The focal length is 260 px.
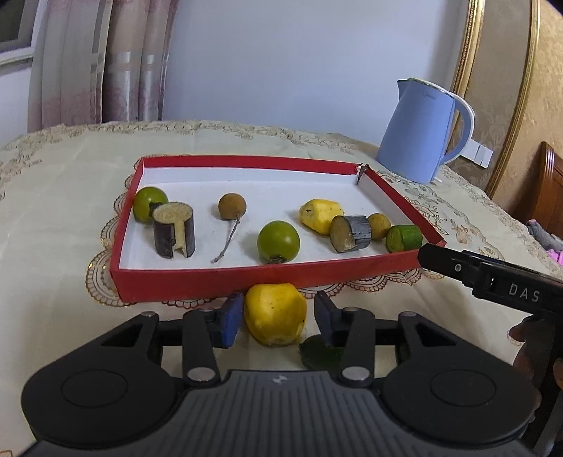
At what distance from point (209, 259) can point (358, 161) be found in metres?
0.429

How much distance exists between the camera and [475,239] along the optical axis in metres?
0.366

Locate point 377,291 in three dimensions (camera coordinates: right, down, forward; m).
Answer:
(0.089, 0.052, 0.222)

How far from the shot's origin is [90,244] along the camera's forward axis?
0.627ft

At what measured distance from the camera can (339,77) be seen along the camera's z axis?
953 millimetres

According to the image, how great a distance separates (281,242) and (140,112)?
102.1 cm

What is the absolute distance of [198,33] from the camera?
903 mm

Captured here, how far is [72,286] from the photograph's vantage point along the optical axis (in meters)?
0.152

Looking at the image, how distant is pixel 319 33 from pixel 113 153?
97.4cm

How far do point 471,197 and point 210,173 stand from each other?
2.220 feet

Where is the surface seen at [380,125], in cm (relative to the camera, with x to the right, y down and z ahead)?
(45.2, -48.8, 104.6)

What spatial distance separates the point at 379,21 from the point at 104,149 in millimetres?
1105

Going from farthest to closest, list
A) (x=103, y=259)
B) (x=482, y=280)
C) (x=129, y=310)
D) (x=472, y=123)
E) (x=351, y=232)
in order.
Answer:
(x=472, y=123)
(x=351, y=232)
(x=103, y=259)
(x=129, y=310)
(x=482, y=280)

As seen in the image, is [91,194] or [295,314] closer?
[295,314]

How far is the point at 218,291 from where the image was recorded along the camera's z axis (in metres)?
0.173

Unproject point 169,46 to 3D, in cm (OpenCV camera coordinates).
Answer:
(-52.6, -89.9, 93.8)

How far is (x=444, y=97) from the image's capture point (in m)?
0.429

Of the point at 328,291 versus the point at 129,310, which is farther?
the point at 328,291

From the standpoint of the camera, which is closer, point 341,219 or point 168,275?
point 168,275

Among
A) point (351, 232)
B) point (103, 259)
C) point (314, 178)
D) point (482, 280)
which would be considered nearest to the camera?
point (482, 280)

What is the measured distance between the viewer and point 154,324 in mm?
80

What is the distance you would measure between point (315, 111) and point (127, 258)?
3.514 feet

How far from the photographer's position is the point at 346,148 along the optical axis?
1.956 ft
